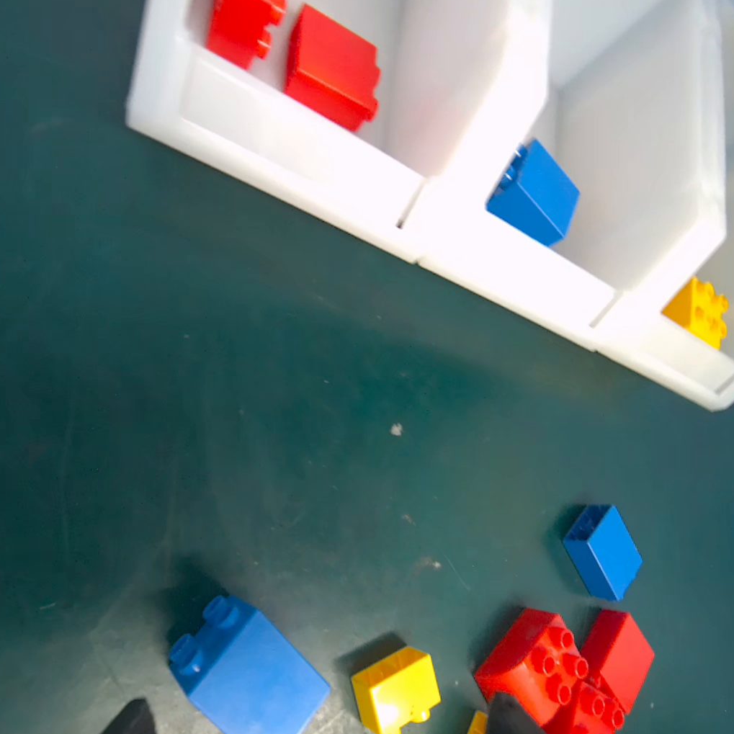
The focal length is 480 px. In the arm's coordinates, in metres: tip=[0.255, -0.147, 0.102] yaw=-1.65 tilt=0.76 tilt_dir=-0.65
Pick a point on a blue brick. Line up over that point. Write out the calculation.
Blue brick: at (251, 678)
Spot straight below the gripper: (224, 608)
Offset right in the picture ≈ 0.006 m
Offset up in the picture ≈ -0.019 m
Picture right, in the arm's axes = (cos(yaw), sin(yaw)) = (cos(-1.65), sin(-1.65)) = (-0.079, -0.997)
Picture up, in the arm's axes = (-sin(yaw), cos(yaw)) = (0.997, -0.079)
Move = offset right * picture right + offset up * picture up = 0.006 * (-0.079, -0.997) + (-0.019) * (0.997, -0.079) = (-0.019, -0.004) m
Goal = tip + move = (0.255, -0.147) + (-0.019, -0.004) = (0.236, -0.151) m
Distance to move = sqrt((-0.019)^2 + (-0.004)^2) = 0.019 m
Lined up to begin with (within 0.02 m)? 0.019 < 0.02, so yes
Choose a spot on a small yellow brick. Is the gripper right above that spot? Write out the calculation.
Small yellow brick: at (395, 692)
Spot straight below the gripper: (224, 608)
Offset right in the picture ≈ 0.072 m
Offset up in the picture ≈ -0.038 m
Picture right, in the arm's axes = (cos(yaw), sin(yaw)) = (cos(-1.65), sin(-1.65)) = (-0.079, -0.997)
Picture up, in the arm's axes = (-sin(yaw), cos(yaw)) = (0.997, -0.079)
Move = offset right * picture right + offset up * picture up = 0.072 * (-0.079, -0.997) + (-0.038) * (0.997, -0.079) = (-0.044, -0.069) m
Goal = tip + move = (0.255, -0.147) + (-0.044, -0.069) = (0.211, -0.216) m
Distance to move = sqrt((-0.044)^2 + (-0.069)^2) = 0.082 m
Lined up (within 0.02 m)? 0.082 >= 0.02, so no
